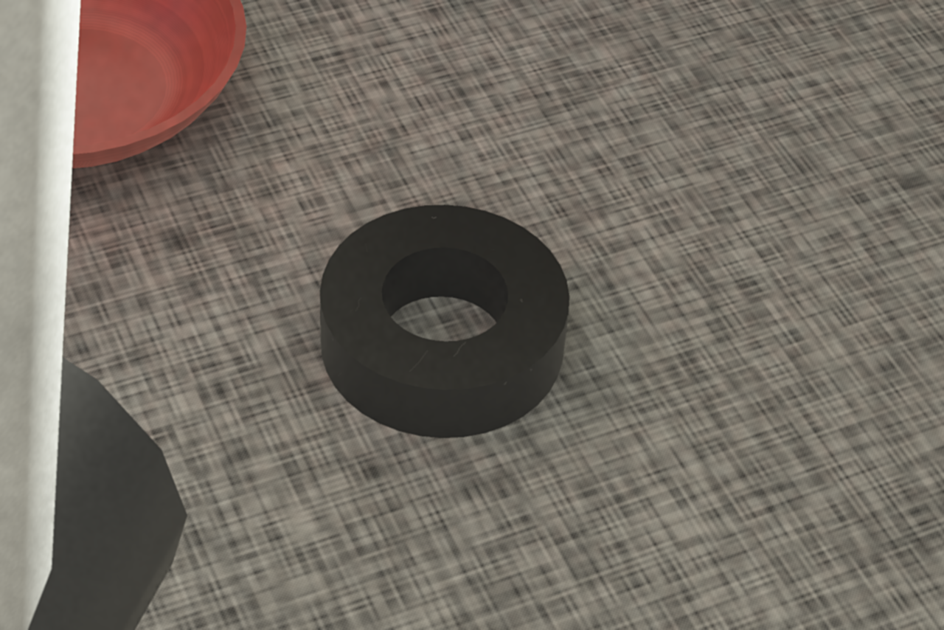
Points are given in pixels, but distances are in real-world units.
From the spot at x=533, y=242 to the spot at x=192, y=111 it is 3.9 inches.
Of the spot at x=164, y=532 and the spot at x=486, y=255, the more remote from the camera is the spot at x=486, y=255.
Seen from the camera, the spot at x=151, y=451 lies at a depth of 13.5 inches.
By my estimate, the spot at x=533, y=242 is 20.6 inches from the camera.
